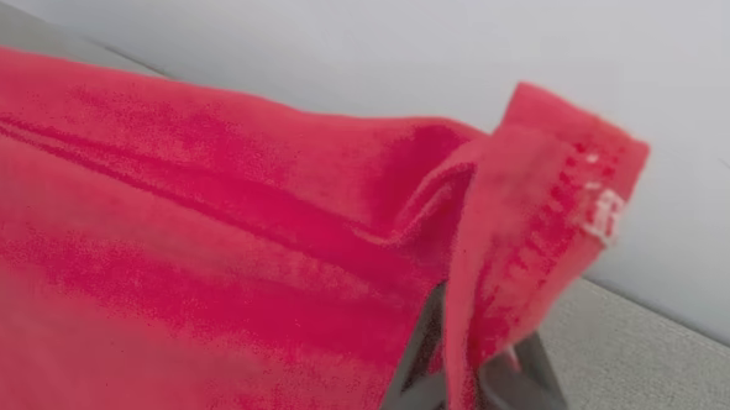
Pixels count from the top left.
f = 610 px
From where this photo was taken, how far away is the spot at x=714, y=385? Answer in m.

0.334 m

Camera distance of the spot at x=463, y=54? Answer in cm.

42.5 cm

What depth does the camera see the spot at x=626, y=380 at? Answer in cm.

33.6 cm

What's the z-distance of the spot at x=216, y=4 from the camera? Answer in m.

0.525 m

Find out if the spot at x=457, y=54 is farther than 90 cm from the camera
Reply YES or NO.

NO

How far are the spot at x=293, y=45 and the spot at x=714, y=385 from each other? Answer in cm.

40.0 cm

